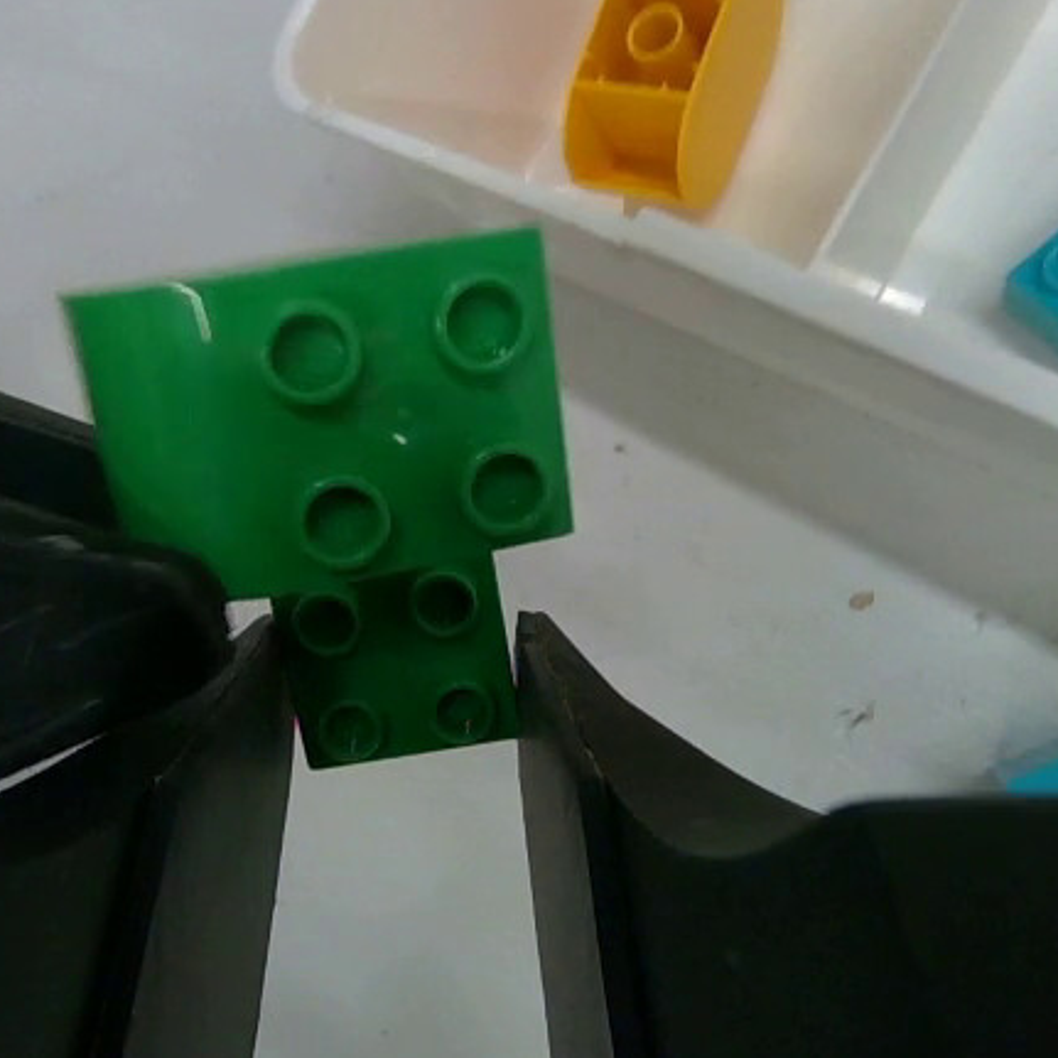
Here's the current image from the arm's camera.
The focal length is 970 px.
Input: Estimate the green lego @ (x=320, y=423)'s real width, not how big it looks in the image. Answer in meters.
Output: About 0.032 m.
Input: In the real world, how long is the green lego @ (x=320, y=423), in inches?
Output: About 1.8 in.
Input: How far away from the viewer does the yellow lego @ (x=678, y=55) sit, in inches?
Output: About 8.5 in.
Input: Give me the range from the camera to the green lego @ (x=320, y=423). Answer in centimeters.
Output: About 9.7 cm.
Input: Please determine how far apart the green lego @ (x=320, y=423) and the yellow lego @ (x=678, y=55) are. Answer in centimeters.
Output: About 16.5 cm.
